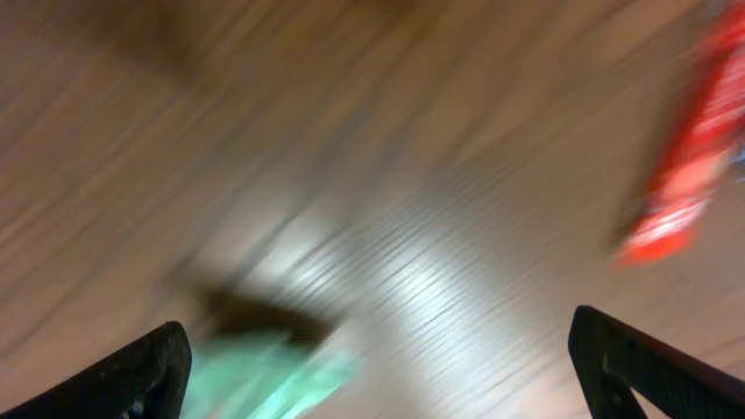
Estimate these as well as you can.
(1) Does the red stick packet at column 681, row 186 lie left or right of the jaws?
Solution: right
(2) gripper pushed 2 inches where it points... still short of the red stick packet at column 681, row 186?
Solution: yes
